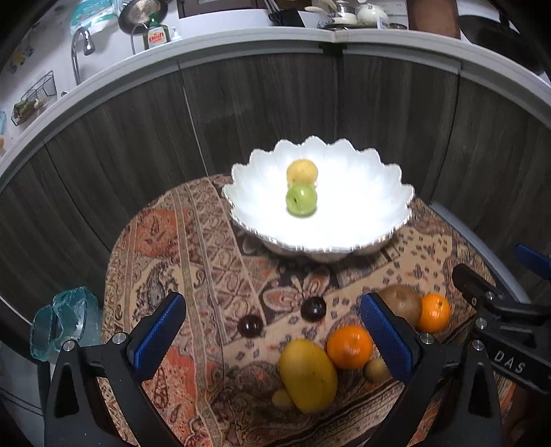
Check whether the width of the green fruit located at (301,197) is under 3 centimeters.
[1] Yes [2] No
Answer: [2] No
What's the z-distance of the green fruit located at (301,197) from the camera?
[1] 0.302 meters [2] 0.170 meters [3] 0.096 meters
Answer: [1] 0.302 meters
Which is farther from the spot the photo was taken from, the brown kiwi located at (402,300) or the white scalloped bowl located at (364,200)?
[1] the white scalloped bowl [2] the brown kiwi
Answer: [1] the white scalloped bowl
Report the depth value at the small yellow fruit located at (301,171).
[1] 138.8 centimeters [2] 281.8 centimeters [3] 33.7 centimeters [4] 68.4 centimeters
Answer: [3] 33.7 centimeters
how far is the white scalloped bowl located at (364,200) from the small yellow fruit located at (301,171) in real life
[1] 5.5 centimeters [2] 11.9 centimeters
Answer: [2] 11.9 centimeters
